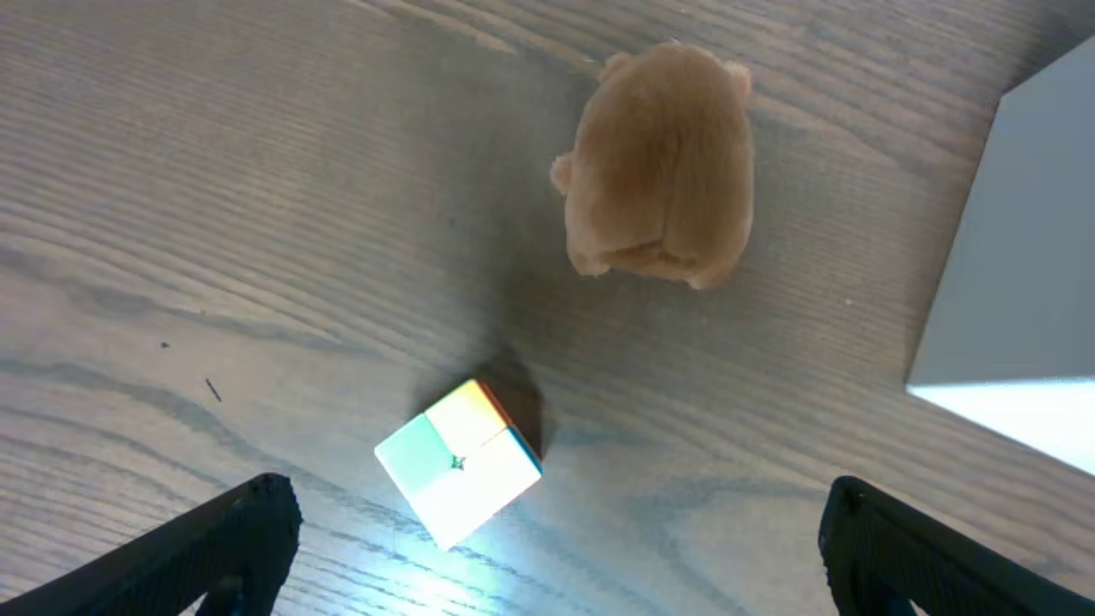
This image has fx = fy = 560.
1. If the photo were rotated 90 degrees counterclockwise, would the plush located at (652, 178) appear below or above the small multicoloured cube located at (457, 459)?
above
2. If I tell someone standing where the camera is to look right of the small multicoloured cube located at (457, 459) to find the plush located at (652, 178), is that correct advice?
yes
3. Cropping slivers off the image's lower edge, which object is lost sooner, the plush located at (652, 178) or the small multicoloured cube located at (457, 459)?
the small multicoloured cube
